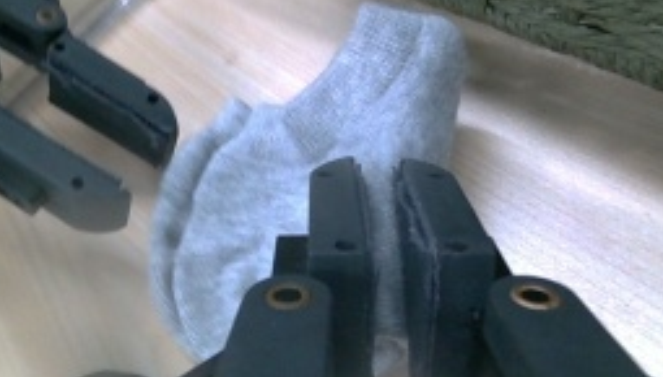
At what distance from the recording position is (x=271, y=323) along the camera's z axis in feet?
0.199

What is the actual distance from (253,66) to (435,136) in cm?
10.9

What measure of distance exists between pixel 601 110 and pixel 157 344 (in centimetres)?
13.1

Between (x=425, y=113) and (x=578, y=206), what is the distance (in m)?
0.052

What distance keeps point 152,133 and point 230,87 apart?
5.4 cm

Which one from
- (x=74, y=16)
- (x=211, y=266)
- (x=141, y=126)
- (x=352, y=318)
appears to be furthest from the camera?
(x=74, y=16)

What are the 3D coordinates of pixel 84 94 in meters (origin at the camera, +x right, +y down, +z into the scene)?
(-0.065, -0.025, 0.146)

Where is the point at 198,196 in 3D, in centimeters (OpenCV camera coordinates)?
(-3.0, 0.2, 12.8)

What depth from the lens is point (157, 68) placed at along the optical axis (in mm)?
215

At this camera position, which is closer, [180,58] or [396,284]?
[396,284]

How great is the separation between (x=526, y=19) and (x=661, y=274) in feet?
0.239

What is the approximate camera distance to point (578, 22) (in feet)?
0.452

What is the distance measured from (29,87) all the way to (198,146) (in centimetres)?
13.9

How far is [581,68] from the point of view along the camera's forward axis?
0.147 metres

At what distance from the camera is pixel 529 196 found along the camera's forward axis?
0.136 metres

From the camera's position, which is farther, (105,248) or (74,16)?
(74,16)

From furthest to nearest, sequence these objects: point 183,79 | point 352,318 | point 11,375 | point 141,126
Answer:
point 183,79 → point 11,375 → point 141,126 → point 352,318

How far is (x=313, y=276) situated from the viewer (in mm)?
72

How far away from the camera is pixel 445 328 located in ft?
0.238

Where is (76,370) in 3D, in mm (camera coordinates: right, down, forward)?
(-72, 52, 161)

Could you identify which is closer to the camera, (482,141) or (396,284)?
(396,284)

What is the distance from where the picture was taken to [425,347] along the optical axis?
7.6cm

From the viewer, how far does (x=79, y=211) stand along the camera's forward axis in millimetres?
133
